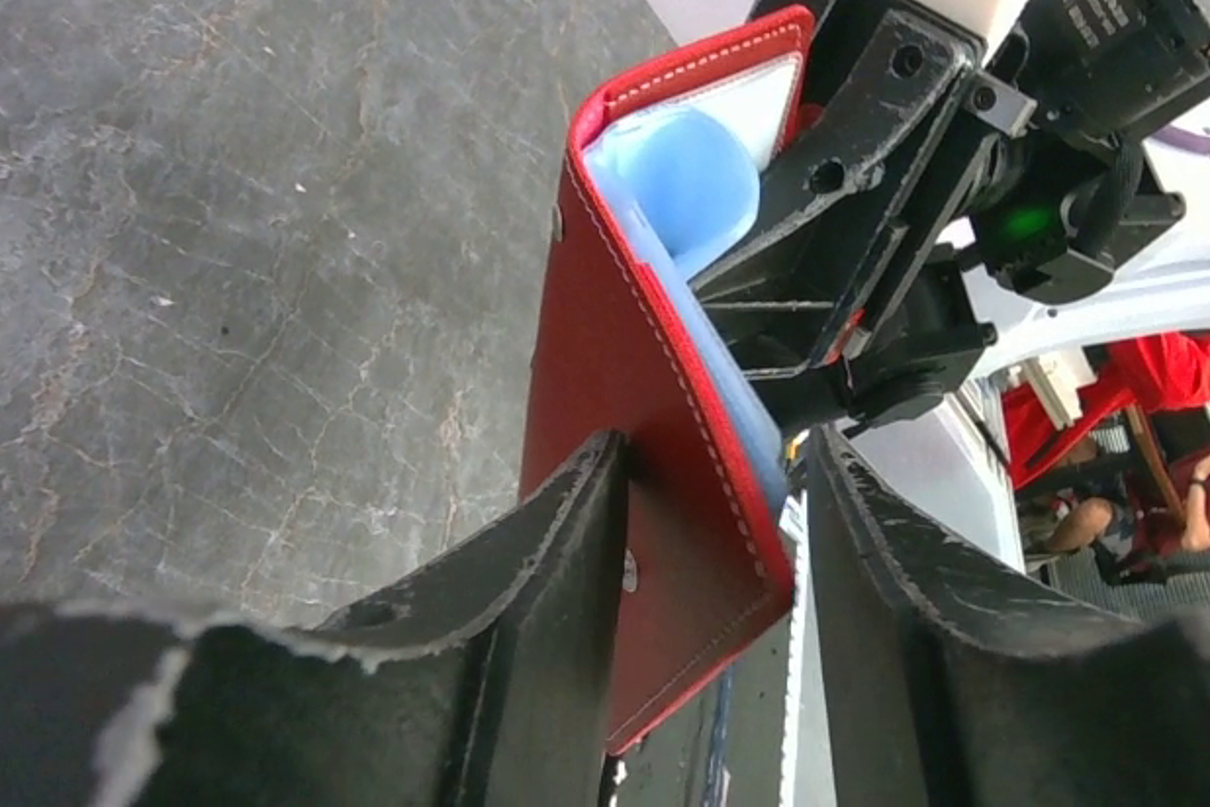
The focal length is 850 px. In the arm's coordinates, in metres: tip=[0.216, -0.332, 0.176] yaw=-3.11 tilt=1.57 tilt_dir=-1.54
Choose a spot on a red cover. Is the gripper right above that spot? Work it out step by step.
Red cover: pixel (623, 380)
Spot straight below the gripper: (226, 651)
Offset right in the image ≈ -0.020 m (measured in the arm's xy plane; from this camera angle, the point appears right of the landing spot)
Offset up in the image ≈ 0.005 m
Image right, in the arm's axes = (cos(yaw), sin(yaw)) = (cos(-3.11), sin(-3.11)) = (-1.000, -0.032)
Image up, in the arm's axes = (-sin(yaw), cos(yaw)) = (0.032, -1.000)
Move = offset right × image right + offset up × image up = -0.020 × (-1.000, -0.032) + 0.005 × (0.032, -1.000) = (0.020, -0.004) m
New position = tip + move = (0.216, -0.332) + (0.020, -0.004) = (0.236, -0.336) m
Length of the move = √(0.020² + (-0.004)²) = 0.02040 m
Lined up (within 0.02 m)? 0.02040 ≥ 0.02, so no
